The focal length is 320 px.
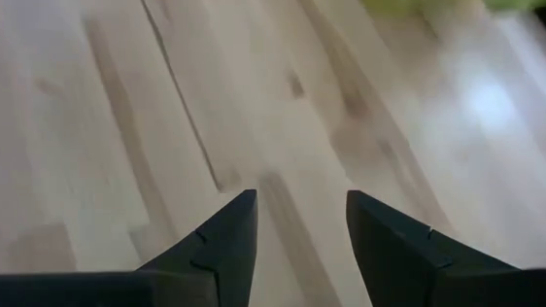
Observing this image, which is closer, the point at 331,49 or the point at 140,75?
the point at 140,75

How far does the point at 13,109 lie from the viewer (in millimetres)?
200

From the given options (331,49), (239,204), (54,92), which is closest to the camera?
(239,204)

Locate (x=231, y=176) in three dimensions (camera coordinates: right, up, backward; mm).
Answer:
(-27, -15, -211)

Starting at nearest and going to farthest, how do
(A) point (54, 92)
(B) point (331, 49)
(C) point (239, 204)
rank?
(C) point (239, 204) < (A) point (54, 92) < (B) point (331, 49)

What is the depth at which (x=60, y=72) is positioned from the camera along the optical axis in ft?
0.696

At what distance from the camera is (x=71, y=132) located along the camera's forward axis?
202 millimetres

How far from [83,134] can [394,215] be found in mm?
196

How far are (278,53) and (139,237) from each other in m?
0.164

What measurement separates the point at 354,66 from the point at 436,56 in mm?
84

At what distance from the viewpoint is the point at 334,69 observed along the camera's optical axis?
0.253 m

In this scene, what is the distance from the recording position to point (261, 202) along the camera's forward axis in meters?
0.209

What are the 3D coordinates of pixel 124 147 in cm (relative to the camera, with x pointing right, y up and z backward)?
(-9.5, 0.4, -20.5)

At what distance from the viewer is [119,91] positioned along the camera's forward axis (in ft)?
0.706

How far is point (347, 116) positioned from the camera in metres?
0.241

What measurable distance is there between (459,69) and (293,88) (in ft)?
0.518

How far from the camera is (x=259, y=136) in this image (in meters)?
0.223

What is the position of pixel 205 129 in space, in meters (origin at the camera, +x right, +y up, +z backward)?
(-0.046, 0.016, -0.218)

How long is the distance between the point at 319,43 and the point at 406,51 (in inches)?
3.18

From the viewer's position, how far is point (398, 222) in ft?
0.259

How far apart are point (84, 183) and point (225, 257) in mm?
166

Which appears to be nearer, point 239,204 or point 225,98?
point 239,204

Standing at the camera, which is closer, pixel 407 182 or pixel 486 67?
pixel 407 182
